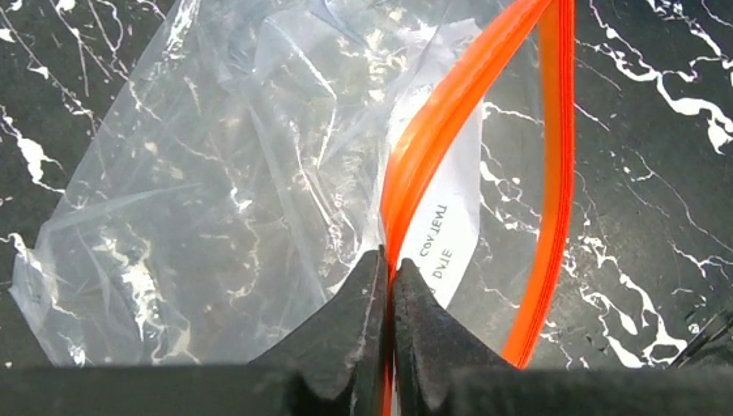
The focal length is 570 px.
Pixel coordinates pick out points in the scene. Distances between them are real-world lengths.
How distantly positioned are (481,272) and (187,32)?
234 mm

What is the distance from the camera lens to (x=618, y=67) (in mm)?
360

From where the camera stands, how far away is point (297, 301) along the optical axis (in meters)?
0.333

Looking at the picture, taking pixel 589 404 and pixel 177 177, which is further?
pixel 177 177

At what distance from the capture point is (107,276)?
1.089ft

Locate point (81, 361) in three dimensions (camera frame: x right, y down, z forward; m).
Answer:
(-0.160, 0.086, 0.327)

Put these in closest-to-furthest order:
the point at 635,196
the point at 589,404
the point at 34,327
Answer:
the point at 589,404, the point at 34,327, the point at 635,196

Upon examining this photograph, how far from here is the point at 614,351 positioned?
33.2cm

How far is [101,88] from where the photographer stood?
34.7cm

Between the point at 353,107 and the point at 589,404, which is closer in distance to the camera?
the point at 589,404

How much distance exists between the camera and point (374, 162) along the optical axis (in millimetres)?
346

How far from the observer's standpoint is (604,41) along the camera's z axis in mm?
362

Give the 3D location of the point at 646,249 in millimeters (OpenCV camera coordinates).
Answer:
(174, 26, 342)

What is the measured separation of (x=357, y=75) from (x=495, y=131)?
0.094 meters

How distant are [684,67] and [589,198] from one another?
0.375 ft

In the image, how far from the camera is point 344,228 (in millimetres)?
337
